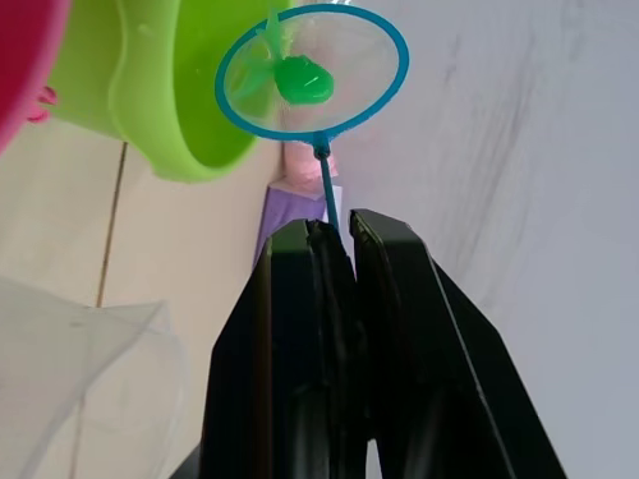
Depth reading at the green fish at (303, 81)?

17.4 cm.

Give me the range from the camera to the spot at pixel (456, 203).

65.8 cm.

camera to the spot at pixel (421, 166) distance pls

65.4 cm.

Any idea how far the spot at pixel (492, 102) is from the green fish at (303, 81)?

51.7 cm.

